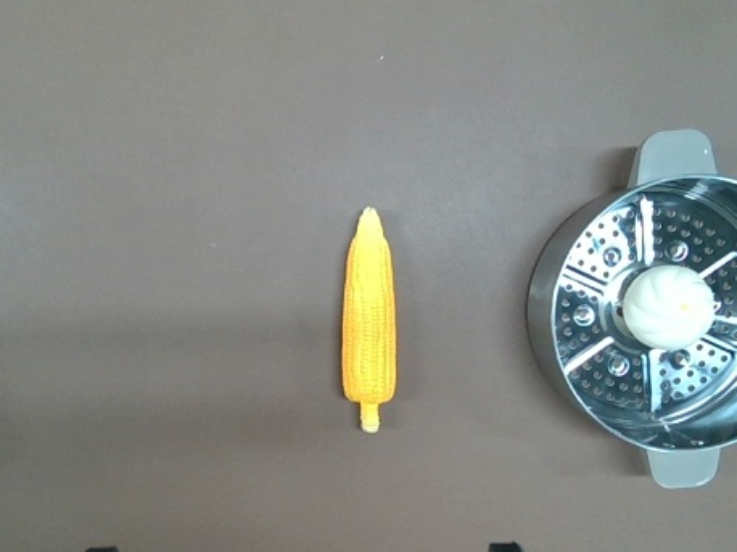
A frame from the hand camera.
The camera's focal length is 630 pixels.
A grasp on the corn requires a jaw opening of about 4.6 centimeters.
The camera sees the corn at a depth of 55.6 centimeters.
